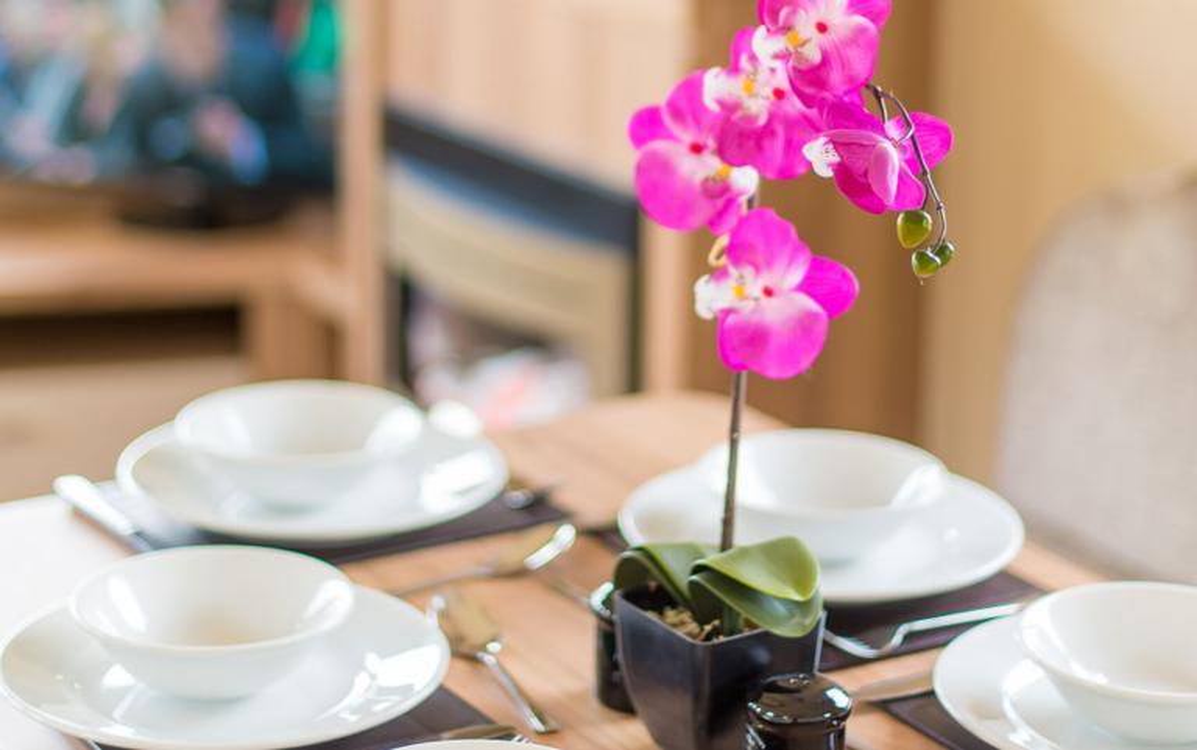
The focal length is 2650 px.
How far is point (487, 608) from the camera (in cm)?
166.7
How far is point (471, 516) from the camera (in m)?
1.814
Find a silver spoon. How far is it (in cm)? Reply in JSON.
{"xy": [510, 557], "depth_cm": 172.9}
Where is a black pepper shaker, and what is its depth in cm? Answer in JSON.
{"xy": [608, 654], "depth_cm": 153.8}
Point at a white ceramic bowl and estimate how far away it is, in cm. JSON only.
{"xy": [211, 616], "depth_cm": 154.9}
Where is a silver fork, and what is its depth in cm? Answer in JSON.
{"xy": [917, 627], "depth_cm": 161.8}
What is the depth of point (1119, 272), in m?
2.072
